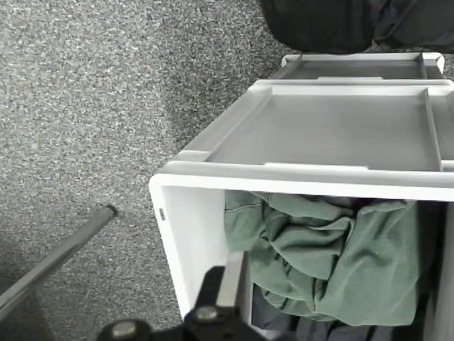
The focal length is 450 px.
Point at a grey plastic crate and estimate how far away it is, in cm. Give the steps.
Position in the image: (413, 65)
Opposite edges: (282, 66), (443, 65)
Span in the image = sqrt((443 - 282)^2 + (66 - 65)^2) = 161 px
True span: about 37.6 cm
Distance = focal length * true span / span in the image = 450 * 37.6 / 161 = 105.1 cm
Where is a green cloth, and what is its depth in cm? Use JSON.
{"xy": [334, 256], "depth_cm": 66.9}
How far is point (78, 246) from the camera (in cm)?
137.2
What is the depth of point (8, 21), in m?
1.290
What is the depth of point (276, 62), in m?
1.177
